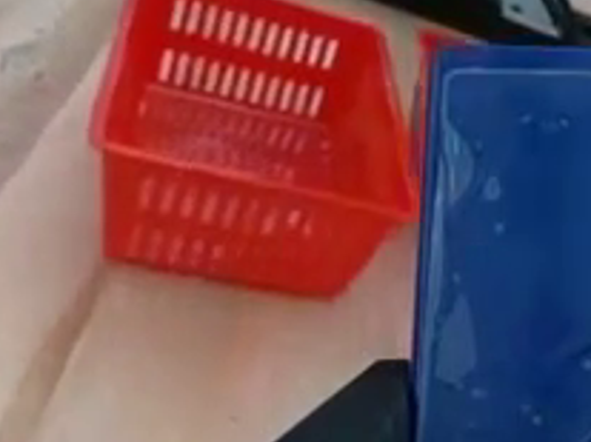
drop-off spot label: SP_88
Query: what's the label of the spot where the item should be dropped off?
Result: the drop-off spot is labelled SP_88.
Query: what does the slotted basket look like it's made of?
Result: plastic, by the look of it
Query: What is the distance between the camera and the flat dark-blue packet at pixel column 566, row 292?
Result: about 9.6 centimetres
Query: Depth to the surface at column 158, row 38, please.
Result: about 43.9 centimetres
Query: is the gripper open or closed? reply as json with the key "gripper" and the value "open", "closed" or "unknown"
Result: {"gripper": "unknown"}
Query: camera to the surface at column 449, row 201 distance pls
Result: about 10.4 centimetres
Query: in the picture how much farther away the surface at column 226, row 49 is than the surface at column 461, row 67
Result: about 33.3 centimetres
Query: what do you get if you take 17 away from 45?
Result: 28
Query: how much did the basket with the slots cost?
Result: can't tell from the photo
